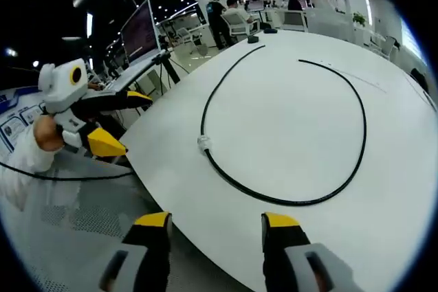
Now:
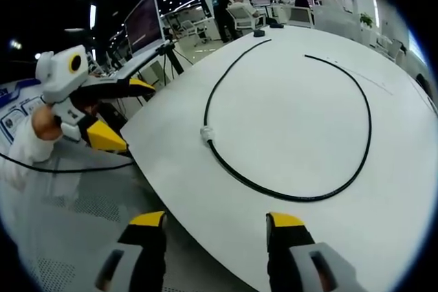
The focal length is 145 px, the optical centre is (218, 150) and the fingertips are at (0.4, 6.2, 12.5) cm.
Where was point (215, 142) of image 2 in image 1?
[212, 151]
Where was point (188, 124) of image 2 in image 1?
[185, 133]
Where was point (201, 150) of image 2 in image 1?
[198, 159]
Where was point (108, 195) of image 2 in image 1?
[108, 204]
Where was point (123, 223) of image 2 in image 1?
[125, 229]
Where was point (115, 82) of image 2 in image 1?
[113, 95]
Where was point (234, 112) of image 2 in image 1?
[229, 120]
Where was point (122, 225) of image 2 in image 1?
[123, 232]
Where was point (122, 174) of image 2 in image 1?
[122, 183]
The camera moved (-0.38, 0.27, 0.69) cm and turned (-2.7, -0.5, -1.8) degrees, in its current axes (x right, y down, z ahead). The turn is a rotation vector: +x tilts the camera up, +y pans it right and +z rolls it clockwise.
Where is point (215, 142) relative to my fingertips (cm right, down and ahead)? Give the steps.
Same point in image 1: (212, 151)
Lens distortion: small
Corrected for the turn = (212, 151) rotated by (2.7, 0.5, 1.8) degrees = (213, 144)
Parallax in x = 213 - 215 = -2 px, too small to triangulate
Depth by eye ≈ 25.7 cm
Right of the camera = (x - centre x) * depth / focal length = (215 - 218) * 25.7 / 145 = -0.5 cm
Down from the camera = (y - centre y) * depth / focal length = (142 - 150) * 25.7 / 145 = -1.4 cm
From the fingertips = (right, down, depth) - fingertips = (-0.5, -1.4, 25.7) - (0.4, 6.2, 12.5) = (-0.9, -7.6, 13.2) cm
If I closed now, would that point be between the fingertips? no
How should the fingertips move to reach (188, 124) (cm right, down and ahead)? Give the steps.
Same point in image 1: (185, 133)
Lens distortion: small
Corrected for the turn = (185, 133) rotated by (2.7, 0.5, 1.8) degrees = (187, 125)
Parallax in x = 187 - 188 = -1 px, too small to triangulate
Depth by eye ≈ 30.8 cm
Right of the camera = (x - centre x) * depth / focal length = (188 - 218) * 30.8 / 145 = -6.4 cm
Down from the camera = (y - centre y) * depth / focal length = (124 - 150) * 30.8 / 145 = -5.5 cm
From the fingertips = (right, down, depth) - fingertips = (-6.4, -5.5, 30.8) - (0.4, 6.2, 12.5) = (-6.8, -11.7, 18.3) cm
If I closed now, would that point be between the fingertips? no
